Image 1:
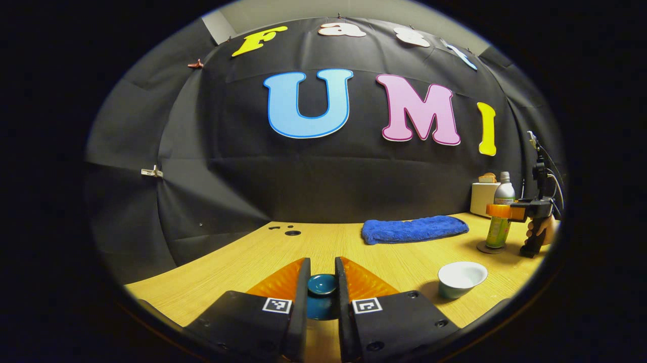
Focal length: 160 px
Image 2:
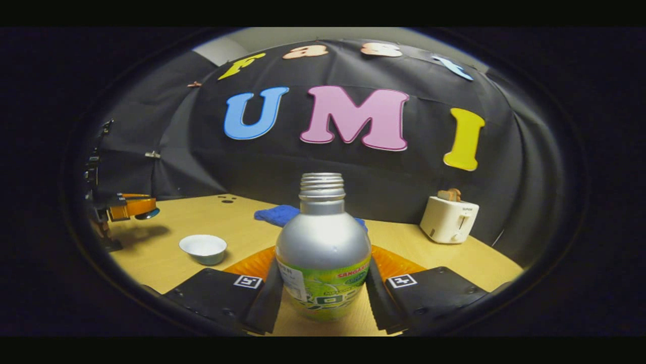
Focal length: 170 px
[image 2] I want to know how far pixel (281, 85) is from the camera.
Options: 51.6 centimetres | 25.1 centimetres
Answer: 51.6 centimetres
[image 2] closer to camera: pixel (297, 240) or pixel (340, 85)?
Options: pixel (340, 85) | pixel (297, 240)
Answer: pixel (297, 240)
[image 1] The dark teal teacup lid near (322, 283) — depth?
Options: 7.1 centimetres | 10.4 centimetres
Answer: 10.4 centimetres
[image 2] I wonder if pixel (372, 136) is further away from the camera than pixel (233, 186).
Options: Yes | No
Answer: No
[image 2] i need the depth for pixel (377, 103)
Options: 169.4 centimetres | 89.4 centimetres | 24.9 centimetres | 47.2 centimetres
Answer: 47.2 centimetres
